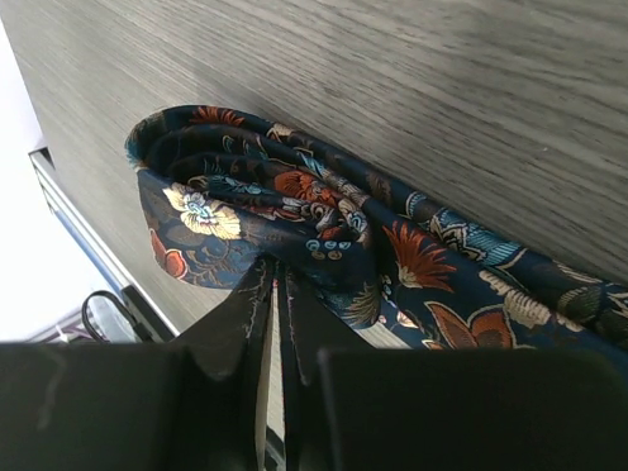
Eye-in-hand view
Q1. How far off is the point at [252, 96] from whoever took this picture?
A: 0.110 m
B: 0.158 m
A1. B

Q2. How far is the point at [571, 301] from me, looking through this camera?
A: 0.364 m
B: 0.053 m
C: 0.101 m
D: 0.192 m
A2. C

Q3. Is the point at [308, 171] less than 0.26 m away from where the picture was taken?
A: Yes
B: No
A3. A

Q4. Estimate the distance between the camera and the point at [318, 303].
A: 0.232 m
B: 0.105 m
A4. B

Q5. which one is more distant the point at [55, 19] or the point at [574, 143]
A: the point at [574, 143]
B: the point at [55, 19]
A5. B

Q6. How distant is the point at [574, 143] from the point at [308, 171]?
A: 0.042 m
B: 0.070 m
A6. B

